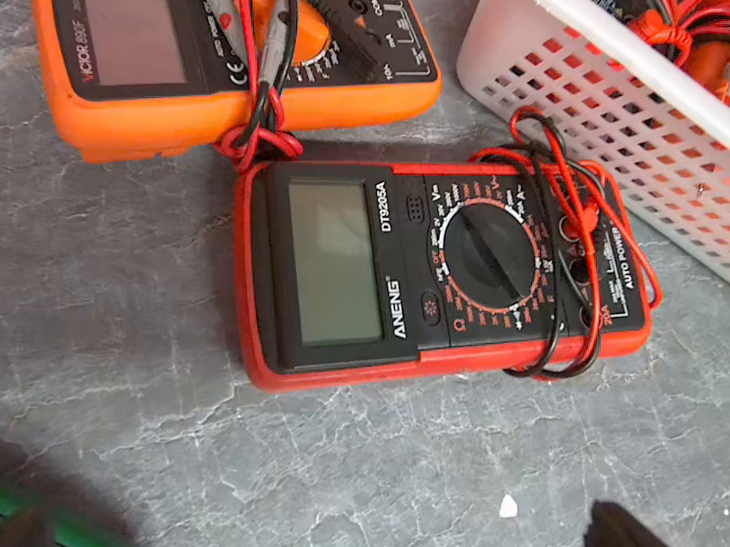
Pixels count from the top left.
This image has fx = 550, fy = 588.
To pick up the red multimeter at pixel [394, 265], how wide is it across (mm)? Roughly 84 millimeters.
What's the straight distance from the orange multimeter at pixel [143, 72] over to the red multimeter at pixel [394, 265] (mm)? Roughly 119 millimeters.
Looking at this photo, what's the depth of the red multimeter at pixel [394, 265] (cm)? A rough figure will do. Roughly 23 centimeters.
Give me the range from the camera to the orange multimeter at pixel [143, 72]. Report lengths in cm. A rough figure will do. Roughly 20 centimeters.
